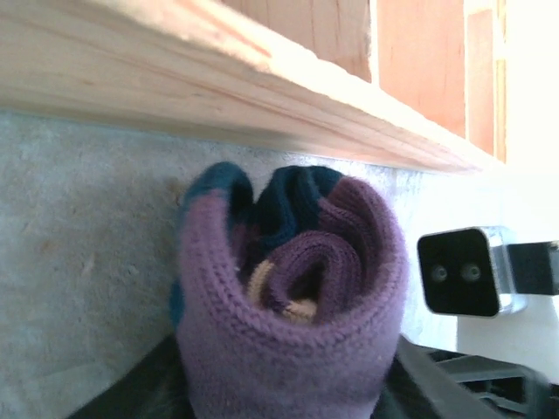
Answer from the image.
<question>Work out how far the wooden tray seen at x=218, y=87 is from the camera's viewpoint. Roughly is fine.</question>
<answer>53 mm</answer>
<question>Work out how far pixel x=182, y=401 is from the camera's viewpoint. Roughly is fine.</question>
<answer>72 mm</answer>
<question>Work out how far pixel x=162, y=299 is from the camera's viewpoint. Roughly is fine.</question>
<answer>90 mm</answer>
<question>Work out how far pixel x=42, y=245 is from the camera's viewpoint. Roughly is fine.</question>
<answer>68 mm</answer>
